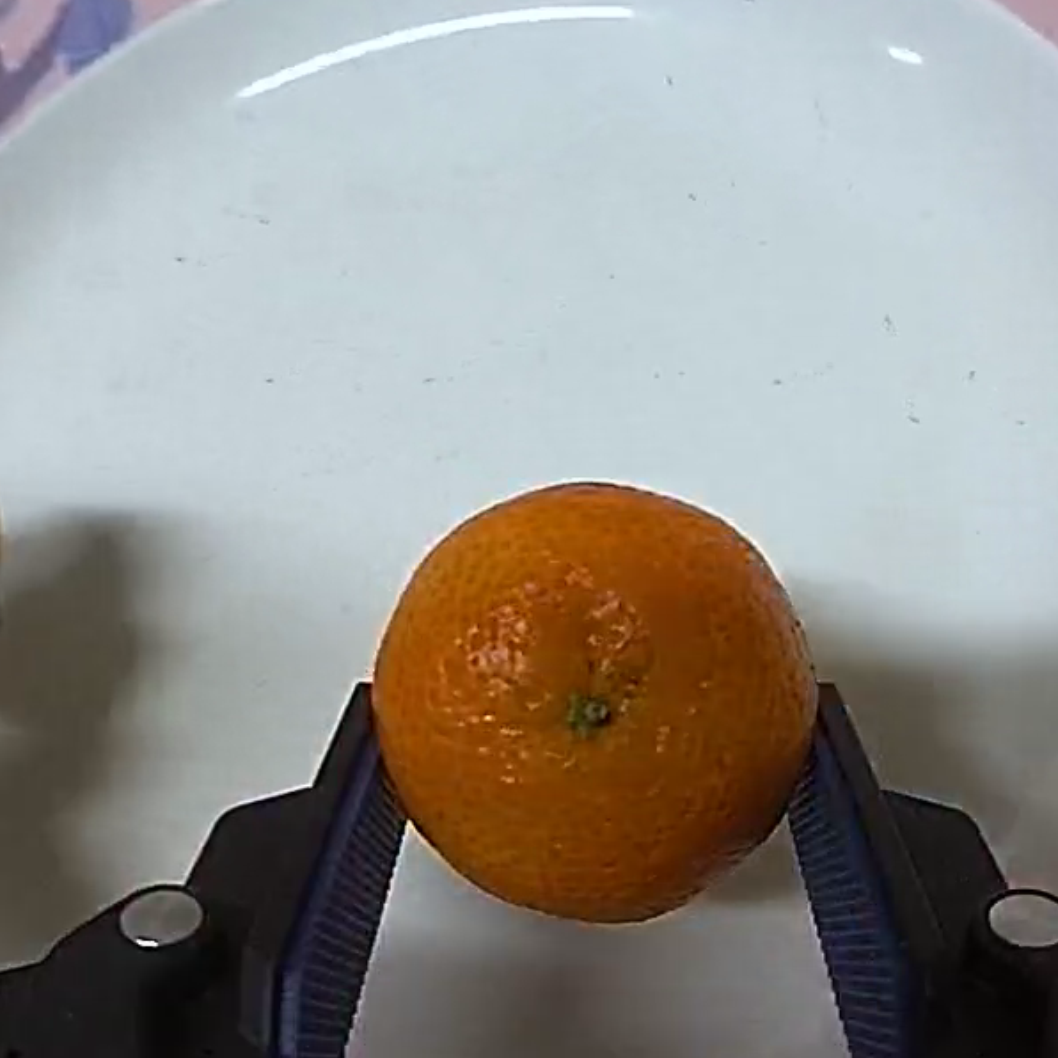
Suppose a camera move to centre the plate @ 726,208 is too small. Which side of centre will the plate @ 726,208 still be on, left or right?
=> right
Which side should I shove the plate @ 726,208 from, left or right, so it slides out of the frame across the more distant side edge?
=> right
